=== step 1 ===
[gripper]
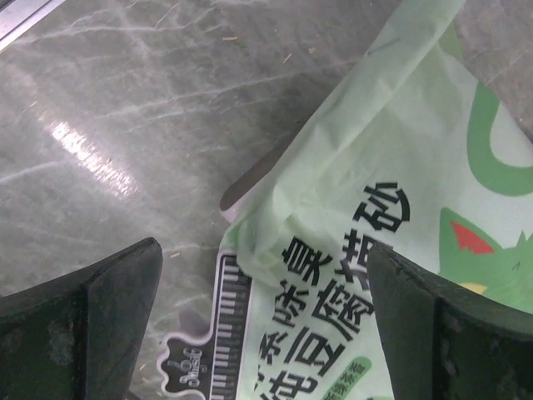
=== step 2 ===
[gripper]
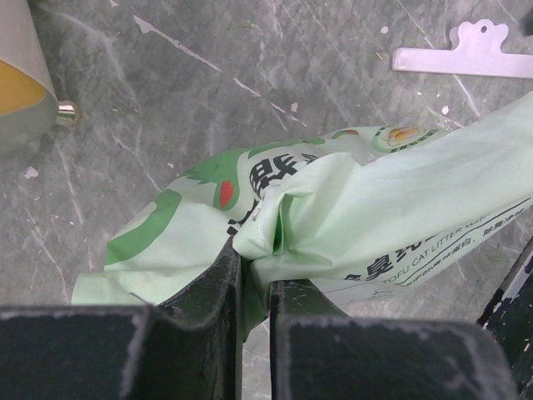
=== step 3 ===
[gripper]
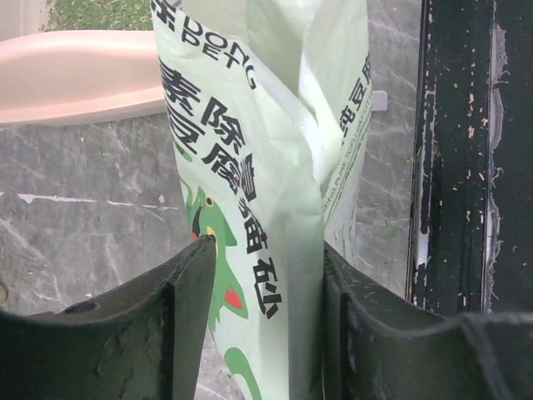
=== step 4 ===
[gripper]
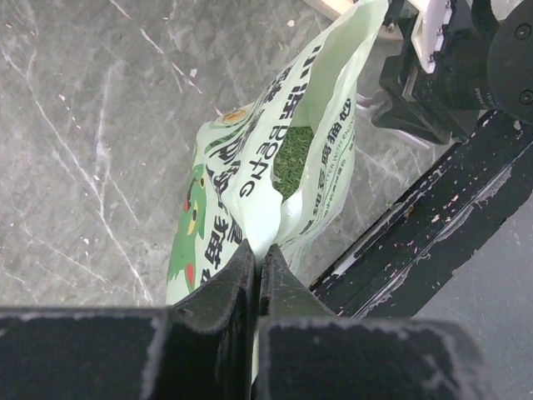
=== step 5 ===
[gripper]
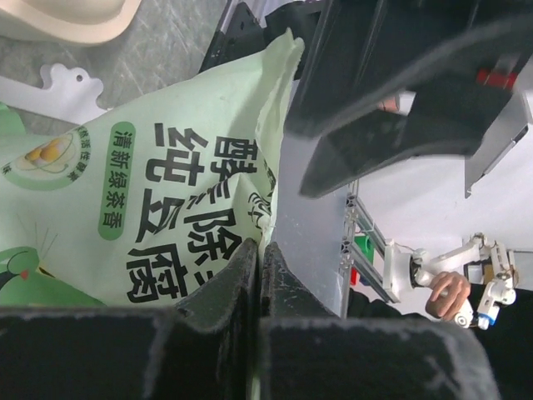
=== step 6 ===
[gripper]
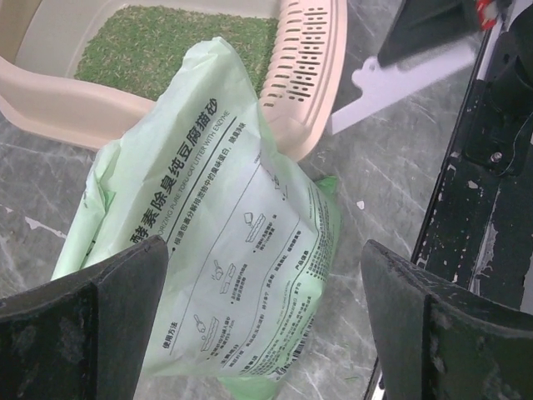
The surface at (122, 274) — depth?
Around 10.9 cm
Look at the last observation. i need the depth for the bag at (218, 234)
Around 27.0 cm
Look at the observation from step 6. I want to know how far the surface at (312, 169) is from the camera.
Around 43.2 cm
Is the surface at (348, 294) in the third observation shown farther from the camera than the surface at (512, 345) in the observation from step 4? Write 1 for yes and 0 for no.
0
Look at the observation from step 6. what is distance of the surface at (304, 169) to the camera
Around 43.2 cm
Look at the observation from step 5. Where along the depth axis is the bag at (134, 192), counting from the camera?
Around 14.4 cm
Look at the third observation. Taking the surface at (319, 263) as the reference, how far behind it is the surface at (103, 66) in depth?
Around 17.5 cm
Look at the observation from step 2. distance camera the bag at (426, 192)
Around 11.0 cm
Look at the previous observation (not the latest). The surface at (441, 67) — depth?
Around 15.6 cm
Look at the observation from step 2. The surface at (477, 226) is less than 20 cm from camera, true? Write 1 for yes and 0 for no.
1
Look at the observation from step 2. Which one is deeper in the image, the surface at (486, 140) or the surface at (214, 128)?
The surface at (214, 128)
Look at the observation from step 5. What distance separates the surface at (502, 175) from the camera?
Around 149.8 cm
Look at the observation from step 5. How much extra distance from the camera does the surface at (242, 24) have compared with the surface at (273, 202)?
Around 40.0 cm
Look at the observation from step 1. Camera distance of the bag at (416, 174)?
Around 16.2 cm
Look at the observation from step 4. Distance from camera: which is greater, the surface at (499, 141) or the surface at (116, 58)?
The surface at (499, 141)
